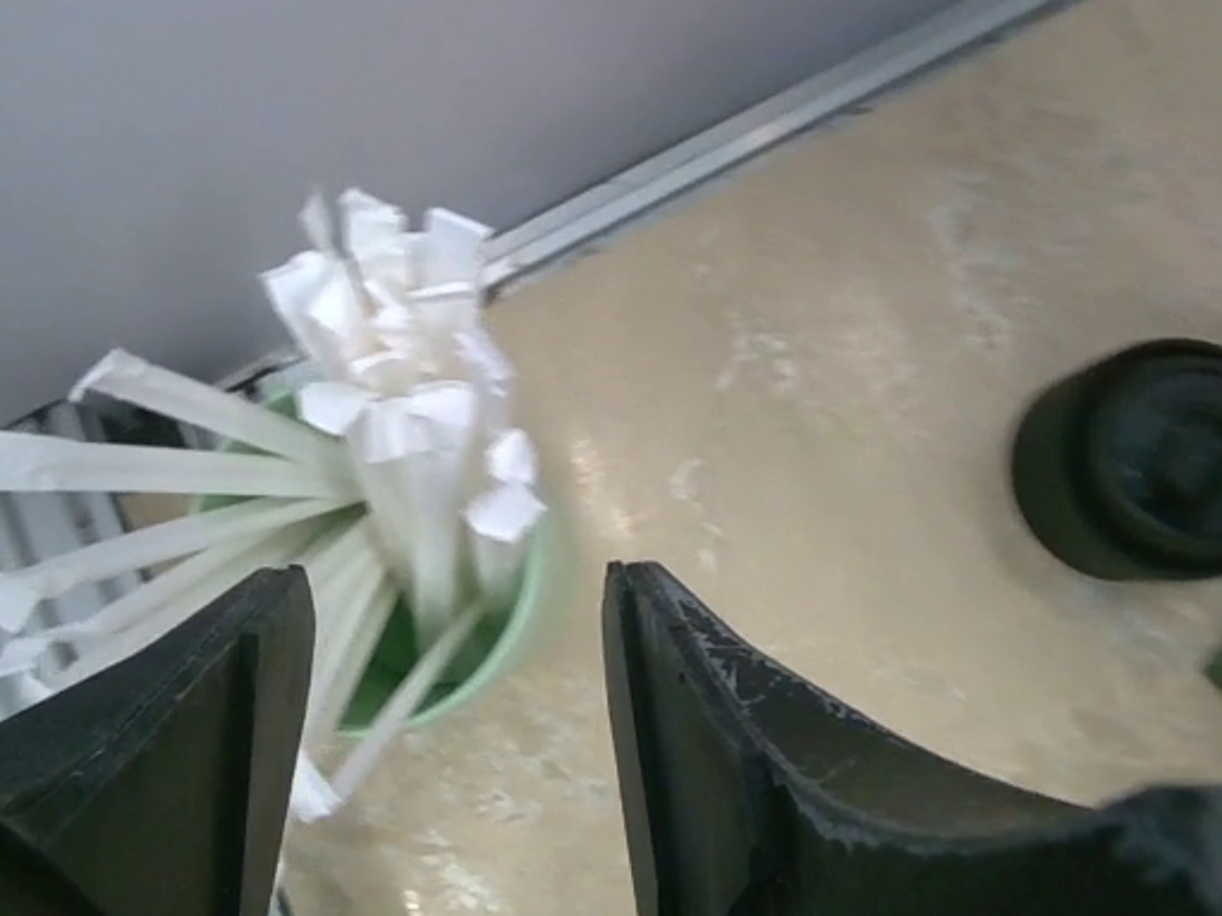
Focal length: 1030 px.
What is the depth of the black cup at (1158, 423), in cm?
36.9
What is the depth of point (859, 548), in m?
0.428
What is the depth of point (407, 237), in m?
0.235
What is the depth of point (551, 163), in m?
0.471
